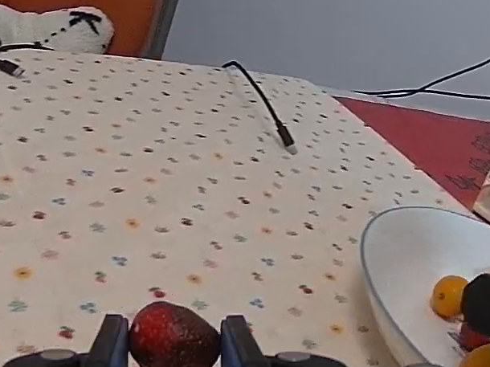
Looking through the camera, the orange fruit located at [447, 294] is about 320 millimetres away.
